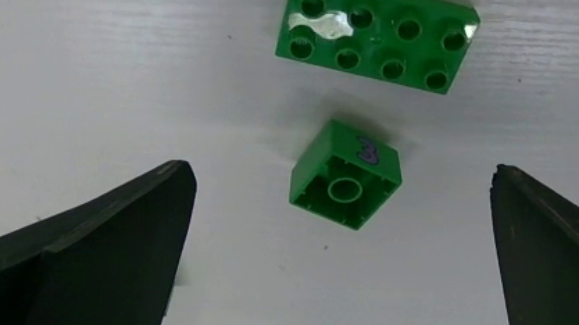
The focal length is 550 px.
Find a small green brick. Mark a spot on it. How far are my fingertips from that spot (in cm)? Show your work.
Where the fingertips would meet: at (333, 175), depth ≈ 14.9 cm
Small green brick: at (347, 172), depth ≈ 20.5 cm
Forward = object depth - fingertip depth = 20.5 - 14.9 = 5.6 cm
Right of the fingertips ≈ 0.3 cm
Down from the fingertips ≈ 0.5 cm
Total distance = √(forward² + right² + down²) = √(5.6² + 0.3² + 0.5²) = 5.6 cm
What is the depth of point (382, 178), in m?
0.209
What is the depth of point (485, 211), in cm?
24.8
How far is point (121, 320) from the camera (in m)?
0.108
